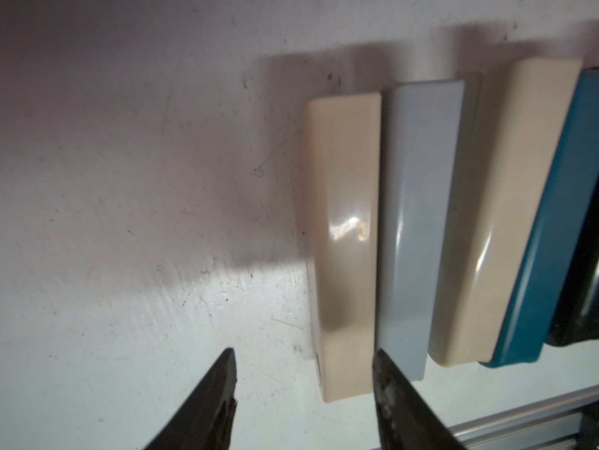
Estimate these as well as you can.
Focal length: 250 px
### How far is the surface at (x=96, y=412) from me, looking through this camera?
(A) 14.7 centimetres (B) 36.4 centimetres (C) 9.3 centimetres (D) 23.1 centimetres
A

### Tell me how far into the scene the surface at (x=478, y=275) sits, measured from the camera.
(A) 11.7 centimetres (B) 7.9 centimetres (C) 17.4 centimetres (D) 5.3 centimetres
A

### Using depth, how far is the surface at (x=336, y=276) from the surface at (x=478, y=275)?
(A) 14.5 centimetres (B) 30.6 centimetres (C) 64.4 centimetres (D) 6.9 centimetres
D

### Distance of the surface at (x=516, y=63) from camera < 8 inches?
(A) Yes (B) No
A

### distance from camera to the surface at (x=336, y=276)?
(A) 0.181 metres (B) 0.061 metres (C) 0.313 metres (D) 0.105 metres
D

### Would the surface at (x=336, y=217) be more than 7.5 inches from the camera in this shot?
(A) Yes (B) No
B

